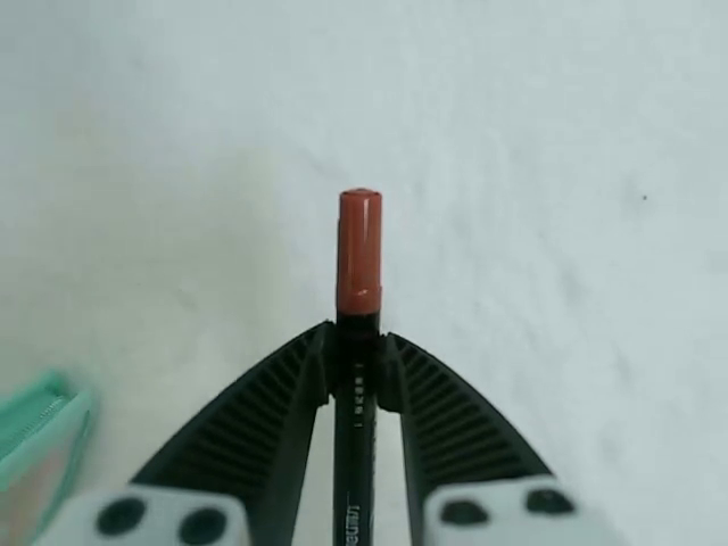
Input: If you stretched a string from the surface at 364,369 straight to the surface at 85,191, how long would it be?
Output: 0.148 meters
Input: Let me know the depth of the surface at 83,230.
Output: 0.212 meters
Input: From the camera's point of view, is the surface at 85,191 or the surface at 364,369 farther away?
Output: the surface at 85,191
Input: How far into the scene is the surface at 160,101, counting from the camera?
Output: 0.203 meters
